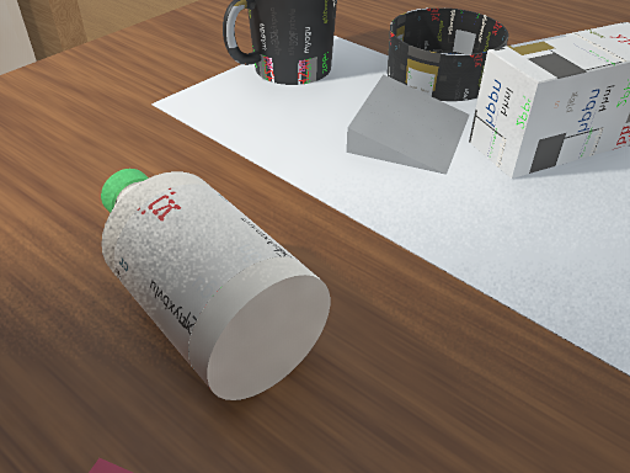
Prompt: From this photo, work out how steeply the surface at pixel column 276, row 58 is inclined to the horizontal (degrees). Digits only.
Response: 86

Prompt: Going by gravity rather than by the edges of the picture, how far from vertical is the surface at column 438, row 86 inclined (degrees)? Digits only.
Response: 2

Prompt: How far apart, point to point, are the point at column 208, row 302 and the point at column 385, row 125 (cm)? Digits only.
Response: 24.5

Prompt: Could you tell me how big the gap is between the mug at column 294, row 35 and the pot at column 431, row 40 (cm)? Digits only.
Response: 4.8

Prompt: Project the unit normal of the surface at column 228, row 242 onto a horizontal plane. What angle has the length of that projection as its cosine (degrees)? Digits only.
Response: 86

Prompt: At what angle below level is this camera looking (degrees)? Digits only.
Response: 42

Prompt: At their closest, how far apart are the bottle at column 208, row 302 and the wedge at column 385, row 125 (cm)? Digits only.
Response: 13.3

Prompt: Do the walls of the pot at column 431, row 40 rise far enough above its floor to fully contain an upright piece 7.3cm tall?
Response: nope

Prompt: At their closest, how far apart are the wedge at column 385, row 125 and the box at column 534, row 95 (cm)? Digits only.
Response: 0.7

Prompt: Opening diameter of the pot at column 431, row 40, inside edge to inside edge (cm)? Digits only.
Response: 9.8

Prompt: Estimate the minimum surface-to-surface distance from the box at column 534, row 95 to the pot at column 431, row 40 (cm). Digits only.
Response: 5.4

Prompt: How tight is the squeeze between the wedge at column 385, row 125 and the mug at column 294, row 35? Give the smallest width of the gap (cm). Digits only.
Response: 5.9

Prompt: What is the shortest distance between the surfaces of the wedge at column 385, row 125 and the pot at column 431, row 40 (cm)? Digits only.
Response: 1.2

